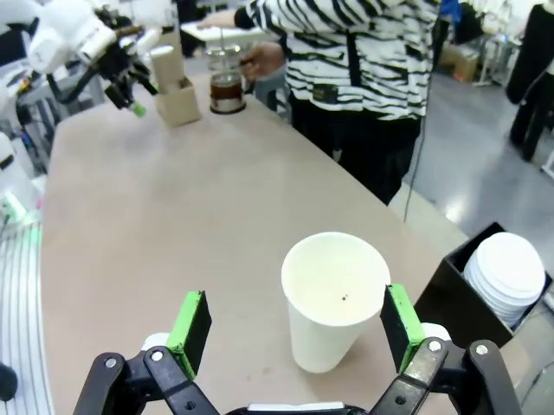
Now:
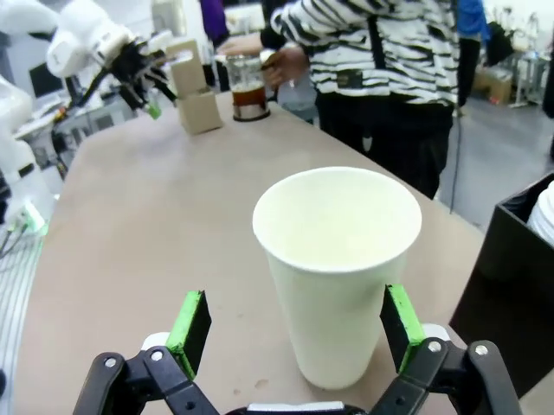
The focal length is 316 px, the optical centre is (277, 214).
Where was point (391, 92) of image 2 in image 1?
[364, 108]
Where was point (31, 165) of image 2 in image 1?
[11, 157]
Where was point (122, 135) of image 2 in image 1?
[98, 122]
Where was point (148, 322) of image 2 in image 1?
[164, 326]
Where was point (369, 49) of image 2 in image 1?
[346, 66]
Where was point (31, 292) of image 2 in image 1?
[42, 300]
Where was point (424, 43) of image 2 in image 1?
[400, 63]
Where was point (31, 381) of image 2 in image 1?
[65, 388]
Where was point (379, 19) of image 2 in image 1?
[358, 37]
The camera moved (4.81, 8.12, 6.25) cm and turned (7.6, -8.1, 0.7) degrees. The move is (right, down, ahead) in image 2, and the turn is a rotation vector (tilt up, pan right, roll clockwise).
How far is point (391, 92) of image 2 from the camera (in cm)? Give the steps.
Match in image 1: (364, 108)
Lens distortion: too large to triangulate
Estimated depth: about 52.4 cm
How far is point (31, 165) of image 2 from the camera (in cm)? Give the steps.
Match in image 1: (11, 157)
Lens distortion: too large to triangulate
Estimated depth: about 69.1 cm
